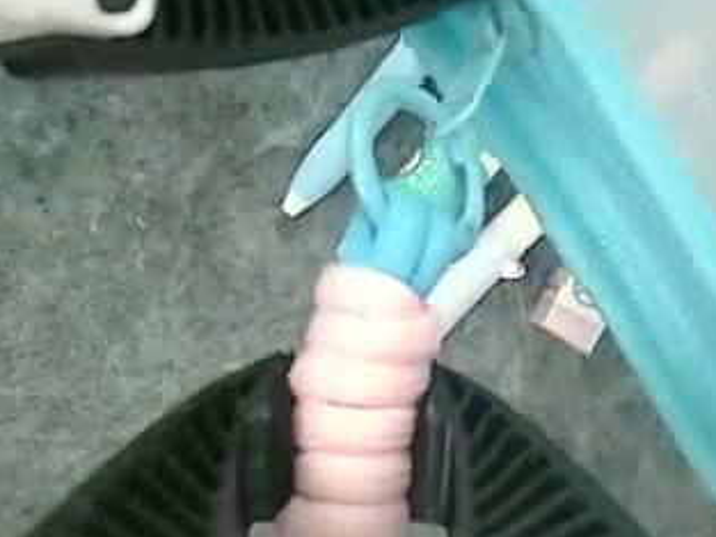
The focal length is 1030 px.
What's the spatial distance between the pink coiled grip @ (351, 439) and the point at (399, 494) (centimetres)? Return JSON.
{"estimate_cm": 1.0}
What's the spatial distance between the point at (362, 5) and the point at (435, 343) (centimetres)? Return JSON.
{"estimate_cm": 5.1}
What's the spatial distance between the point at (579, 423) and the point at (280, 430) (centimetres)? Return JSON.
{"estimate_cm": 17.0}
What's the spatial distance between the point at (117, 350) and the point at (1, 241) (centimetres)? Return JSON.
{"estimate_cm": 4.0}
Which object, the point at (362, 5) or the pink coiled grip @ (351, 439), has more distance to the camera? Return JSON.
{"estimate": "point at (362, 5)"}
